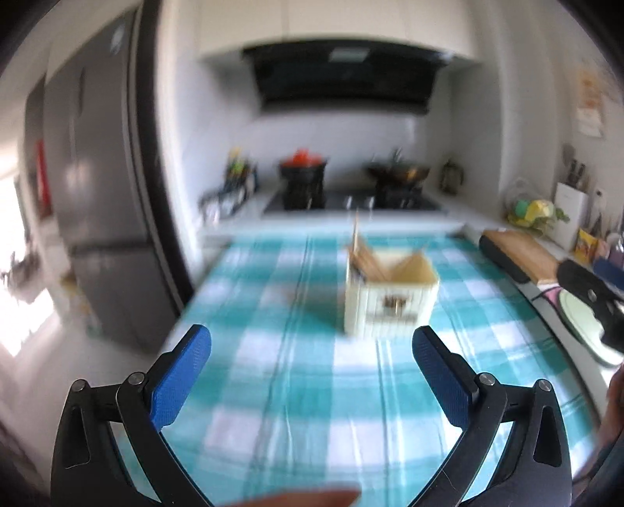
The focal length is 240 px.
What's the camera's distance to the spot at pixel (292, 437)?
Options: 15 cm | 27 cm
Answer: 27 cm
Quick one: depth of the spot at pixel (235, 199)?
Options: 18 cm | 57 cm | 32 cm | 102 cm
Answer: 102 cm
Which is the closer of the two, the spot at pixel (349, 421) or the spot at pixel (361, 298)?
Options: the spot at pixel (349, 421) | the spot at pixel (361, 298)
Answer: the spot at pixel (349, 421)
Determine whether the spot at pixel (304, 116) is positioned farther from the camera than the spot at pixel (188, 171).
Options: Yes | No
Answer: Yes
Check: the spot at pixel (350, 187) nearer than 180 cm to camera?
Options: Yes | No
Answer: Yes
how far is it the spot at pixel (304, 116) to the spot at pixel (350, 187)
Options: 47 cm | 76 cm
Answer: 47 cm
